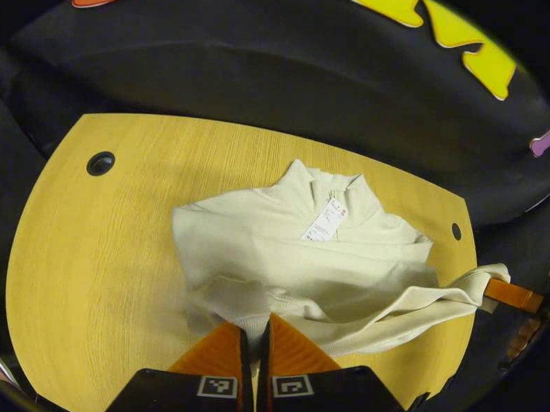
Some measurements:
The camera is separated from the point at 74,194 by 26.8 cm.
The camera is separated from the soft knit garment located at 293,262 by 28.4 cm.
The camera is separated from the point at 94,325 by 19.6 cm.
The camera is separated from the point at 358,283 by 29.7 cm.
